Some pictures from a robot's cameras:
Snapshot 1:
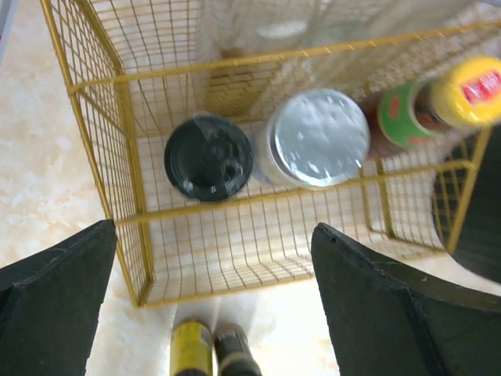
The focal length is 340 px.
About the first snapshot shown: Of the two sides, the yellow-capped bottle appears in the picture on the right.
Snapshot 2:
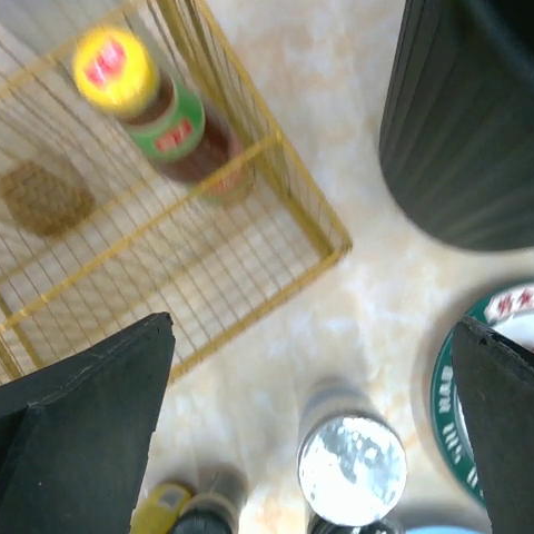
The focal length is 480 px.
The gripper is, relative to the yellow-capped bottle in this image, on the right.
